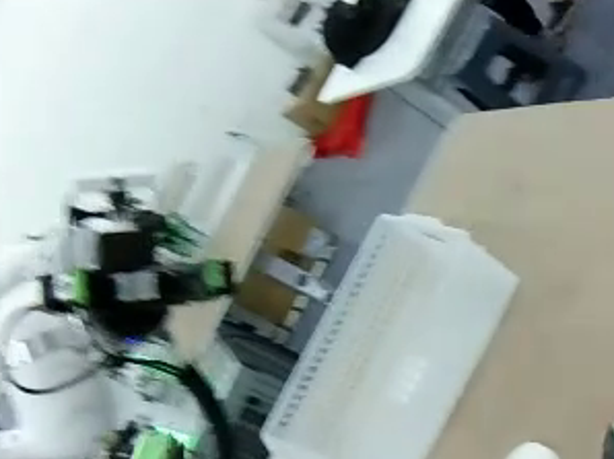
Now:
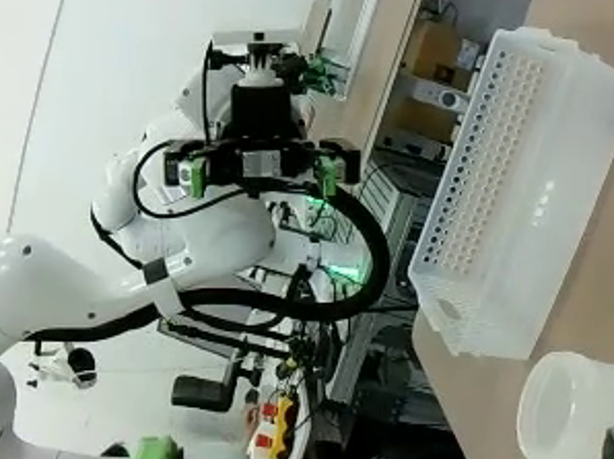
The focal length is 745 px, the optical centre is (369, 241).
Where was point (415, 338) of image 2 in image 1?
out of view
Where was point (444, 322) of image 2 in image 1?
out of view
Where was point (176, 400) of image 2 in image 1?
out of view
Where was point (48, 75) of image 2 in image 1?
out of view
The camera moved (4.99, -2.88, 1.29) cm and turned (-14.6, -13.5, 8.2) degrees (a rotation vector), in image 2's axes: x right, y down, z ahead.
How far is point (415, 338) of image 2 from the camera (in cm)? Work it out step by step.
In image 1: out of view, so can't triangulate
Depth ≈ 99.7 cm
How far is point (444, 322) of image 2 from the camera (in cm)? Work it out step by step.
In image 1: out of view, so can't triangulate
Depth ≈ 70.3 cm
